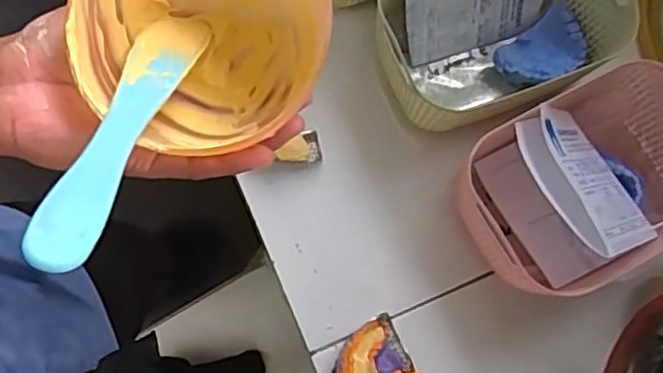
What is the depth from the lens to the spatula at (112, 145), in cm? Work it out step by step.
Edge pixels: (189, 18), (41, 270)
Actual size parallel to the image plane ≈ 13.1 cm
Size in pixels = √((189 − 41)² + (270 − 18)²) = 292 px
Focal length ≈ 660 px
Depth = focal length × actual size ÷ size in pixels = 660 × 13.1 ÷ 292 = 29.6 cm
